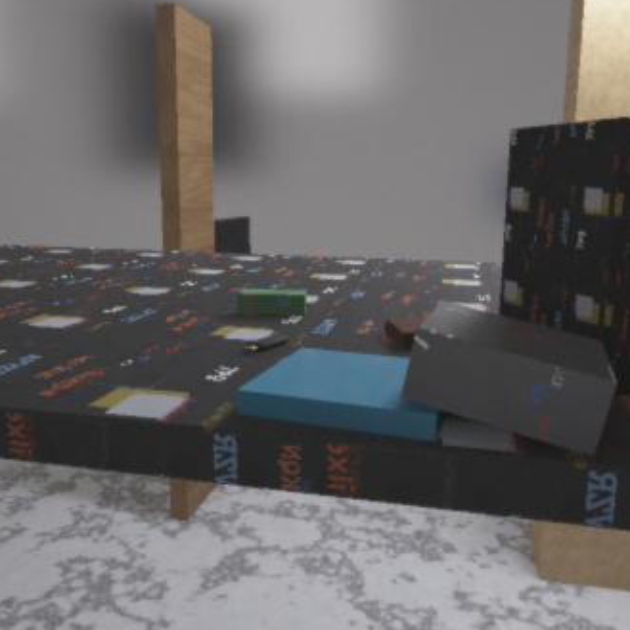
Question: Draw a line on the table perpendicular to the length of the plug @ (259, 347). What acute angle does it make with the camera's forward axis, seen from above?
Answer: 57 deg.

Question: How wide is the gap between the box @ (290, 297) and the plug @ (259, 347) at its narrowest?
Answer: 10 centimeters.

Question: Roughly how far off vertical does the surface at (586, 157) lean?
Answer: 0 deg.

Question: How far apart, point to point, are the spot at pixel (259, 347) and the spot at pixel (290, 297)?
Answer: 13 centimeters.

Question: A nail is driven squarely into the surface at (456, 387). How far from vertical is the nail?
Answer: 90 deg.

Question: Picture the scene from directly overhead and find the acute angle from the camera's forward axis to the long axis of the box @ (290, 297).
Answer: 87 deg.

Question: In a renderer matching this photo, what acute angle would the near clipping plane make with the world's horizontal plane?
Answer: 79 deg.

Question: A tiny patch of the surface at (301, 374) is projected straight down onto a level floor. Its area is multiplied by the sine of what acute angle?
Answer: 90 deg.

